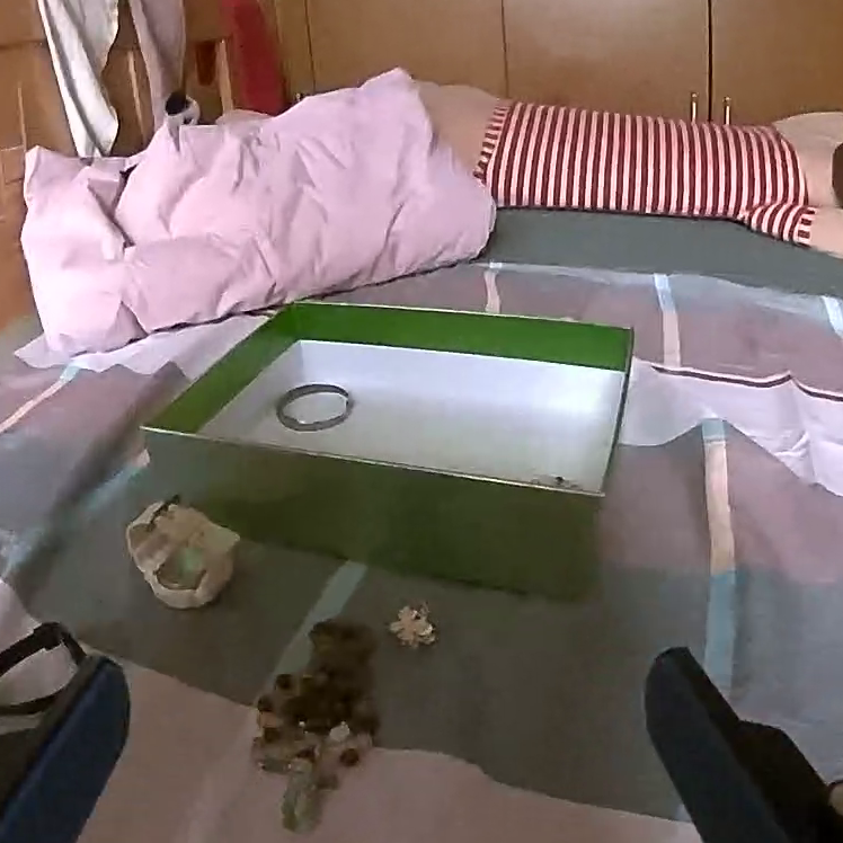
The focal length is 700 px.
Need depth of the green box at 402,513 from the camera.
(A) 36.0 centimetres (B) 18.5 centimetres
(A) 36.0 centimetres
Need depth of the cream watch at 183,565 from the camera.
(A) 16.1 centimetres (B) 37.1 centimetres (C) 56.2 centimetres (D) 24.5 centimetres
(B) 37.1 centimetres
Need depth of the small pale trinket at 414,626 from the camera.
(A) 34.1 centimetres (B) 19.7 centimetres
(A) 34.1 centimetres
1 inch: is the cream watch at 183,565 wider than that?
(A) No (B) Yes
(B) Yes
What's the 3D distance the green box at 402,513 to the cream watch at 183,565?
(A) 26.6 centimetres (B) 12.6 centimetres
(B) 12.6 centimetres
